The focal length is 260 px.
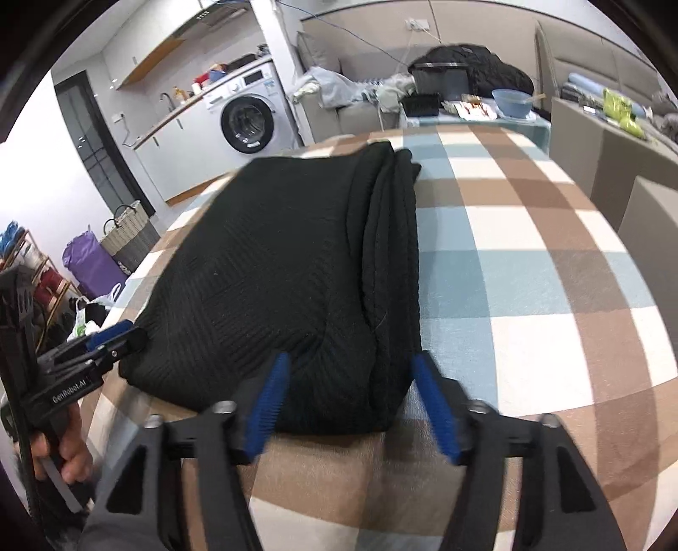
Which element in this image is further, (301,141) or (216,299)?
(301,141)

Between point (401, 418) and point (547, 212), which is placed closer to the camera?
point (401, 418)

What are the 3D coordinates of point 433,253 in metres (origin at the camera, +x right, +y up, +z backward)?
(0.068, 0.032, -0.202)

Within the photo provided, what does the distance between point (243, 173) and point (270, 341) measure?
31.6cm

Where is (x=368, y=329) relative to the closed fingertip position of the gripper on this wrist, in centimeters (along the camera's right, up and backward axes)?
(0.9, 1.7, -0.7)

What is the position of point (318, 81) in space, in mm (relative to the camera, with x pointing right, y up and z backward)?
(-208, 1383, -1262)

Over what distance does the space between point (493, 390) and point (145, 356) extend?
270 millimetres

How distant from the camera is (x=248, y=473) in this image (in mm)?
120

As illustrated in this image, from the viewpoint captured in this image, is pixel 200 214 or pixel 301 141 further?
pixel 301 141

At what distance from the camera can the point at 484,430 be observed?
0.201 feet

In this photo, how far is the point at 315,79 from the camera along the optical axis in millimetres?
1269

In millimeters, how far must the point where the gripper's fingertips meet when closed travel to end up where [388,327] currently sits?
28

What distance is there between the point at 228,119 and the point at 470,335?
2500mm

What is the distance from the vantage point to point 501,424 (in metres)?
0.06

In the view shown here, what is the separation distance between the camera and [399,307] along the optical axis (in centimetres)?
14.7

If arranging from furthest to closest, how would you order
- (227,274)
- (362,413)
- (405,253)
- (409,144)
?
(409,144)
(227,274)
(405,253)
(362,413)

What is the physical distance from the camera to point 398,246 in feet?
0.56

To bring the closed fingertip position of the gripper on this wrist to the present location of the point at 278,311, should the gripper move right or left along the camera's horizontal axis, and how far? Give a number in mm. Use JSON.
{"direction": "left", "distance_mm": 49}

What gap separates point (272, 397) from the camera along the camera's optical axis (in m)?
0.09

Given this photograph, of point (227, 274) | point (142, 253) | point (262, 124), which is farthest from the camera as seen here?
point (262, 124)

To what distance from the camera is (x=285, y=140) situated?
6.111ft

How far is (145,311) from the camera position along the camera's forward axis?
210mm

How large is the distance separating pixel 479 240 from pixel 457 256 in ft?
0.10

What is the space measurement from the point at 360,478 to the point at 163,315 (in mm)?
225

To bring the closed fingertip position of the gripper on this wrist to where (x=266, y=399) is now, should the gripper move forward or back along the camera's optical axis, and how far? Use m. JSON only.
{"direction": "back", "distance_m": 0.046}

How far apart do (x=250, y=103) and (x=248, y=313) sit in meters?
2.20

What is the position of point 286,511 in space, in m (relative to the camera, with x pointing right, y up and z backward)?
(-0.035, -0.121, -0.101)
